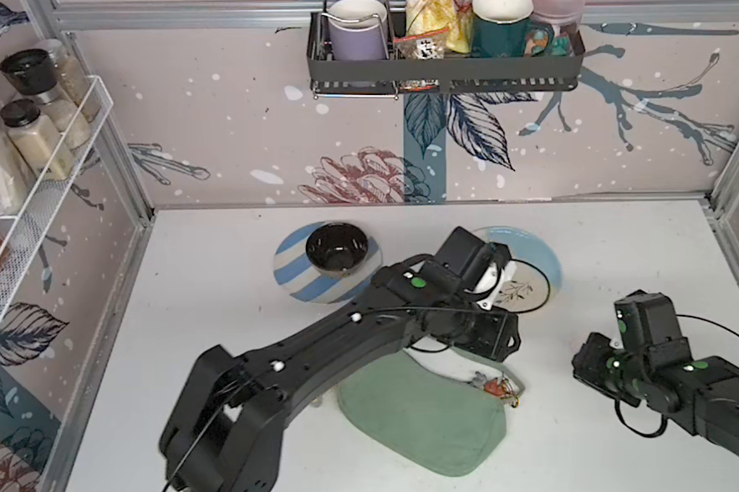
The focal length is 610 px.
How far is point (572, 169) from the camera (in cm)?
124.7
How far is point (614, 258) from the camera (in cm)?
114.3
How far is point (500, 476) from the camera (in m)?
0.889
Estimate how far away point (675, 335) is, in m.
0.689
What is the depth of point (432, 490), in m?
0.872
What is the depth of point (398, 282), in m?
0.645
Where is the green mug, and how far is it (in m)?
(504, 22), 0.807 m
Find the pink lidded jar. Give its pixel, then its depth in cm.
(559, 7), 86.0 cm
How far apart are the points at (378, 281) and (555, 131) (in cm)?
70.2
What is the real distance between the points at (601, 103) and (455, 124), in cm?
27.6
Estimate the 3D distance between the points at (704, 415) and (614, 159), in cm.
74.6
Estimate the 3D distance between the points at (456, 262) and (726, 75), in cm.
74.1
